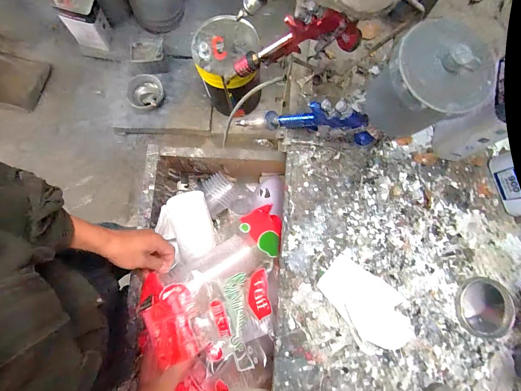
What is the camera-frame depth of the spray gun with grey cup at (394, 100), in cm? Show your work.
Edge pixels: (267, 129), (462, 23)
Physical span parallel to the image plane ≈ 34.4 cm
Apparent span = √((462 − 267)² + (129 − 23)²) = 222 px
Focal length ≈ 270 px
Distance = focal length × physical span / apparent span = 270 × 34.4 / 222 = 41.8 cm
